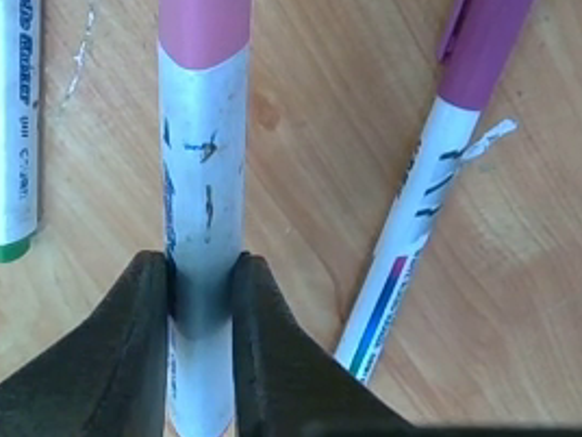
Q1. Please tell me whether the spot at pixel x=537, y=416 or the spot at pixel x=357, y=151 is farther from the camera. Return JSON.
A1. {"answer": "spot at pixel x=537, y=416"}

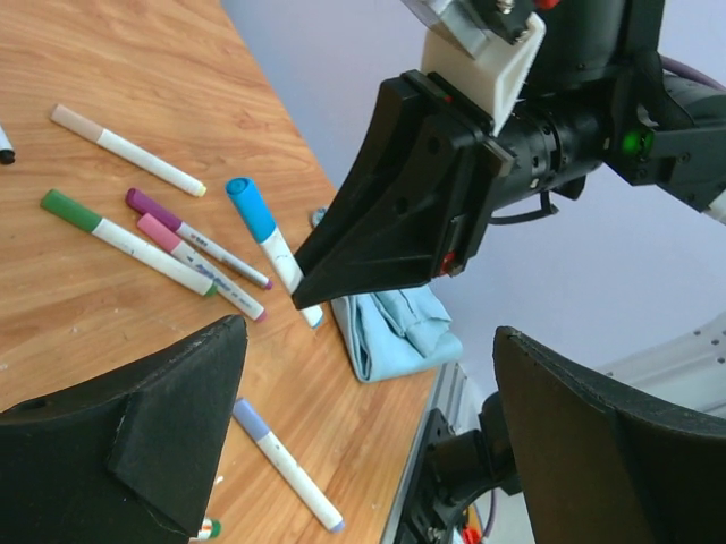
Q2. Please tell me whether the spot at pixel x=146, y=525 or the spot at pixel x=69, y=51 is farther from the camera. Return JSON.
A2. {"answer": "spot at pixel x=69, y=51"}

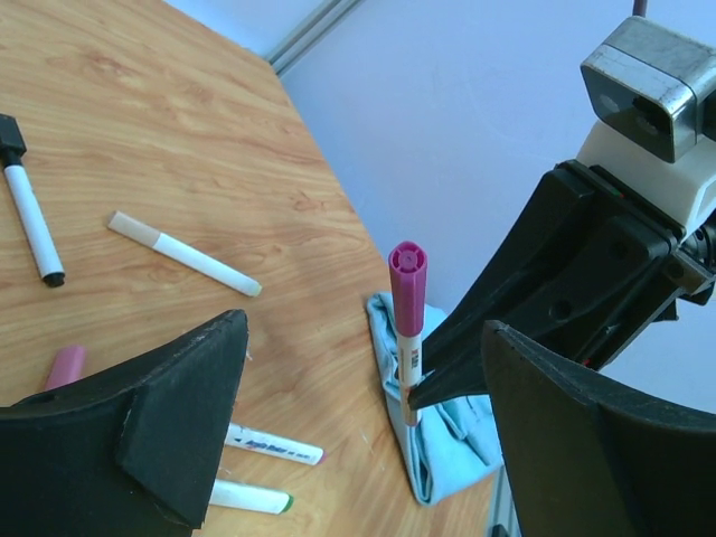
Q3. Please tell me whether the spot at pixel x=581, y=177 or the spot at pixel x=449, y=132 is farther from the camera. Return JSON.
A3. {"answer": "spot at pixel x=449, y=132"}

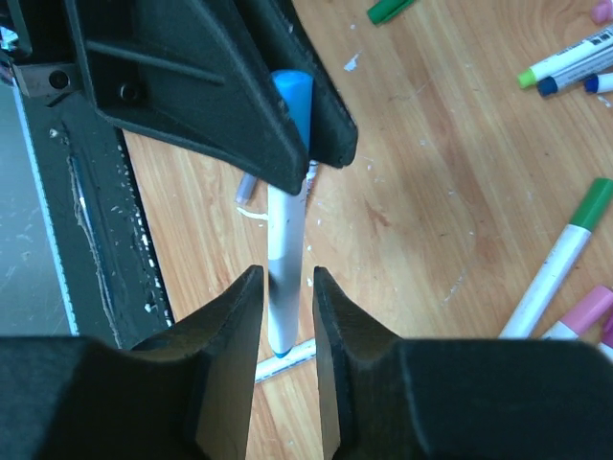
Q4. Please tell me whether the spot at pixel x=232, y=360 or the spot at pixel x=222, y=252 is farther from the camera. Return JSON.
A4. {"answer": "spot at pixel x=222, y=252"}

